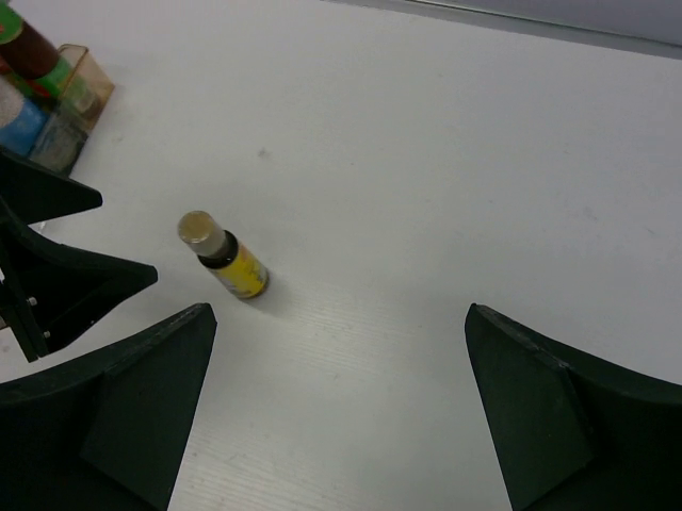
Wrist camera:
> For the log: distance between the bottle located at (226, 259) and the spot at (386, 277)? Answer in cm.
17.3 centimetres
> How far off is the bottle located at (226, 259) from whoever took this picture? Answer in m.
0.349 metres
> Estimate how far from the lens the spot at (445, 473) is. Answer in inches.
14.8 inches
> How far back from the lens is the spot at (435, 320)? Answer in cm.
42.4 centimetres
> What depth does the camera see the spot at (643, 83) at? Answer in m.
0.501 metres
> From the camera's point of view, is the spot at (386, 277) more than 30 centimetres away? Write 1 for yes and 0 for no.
1
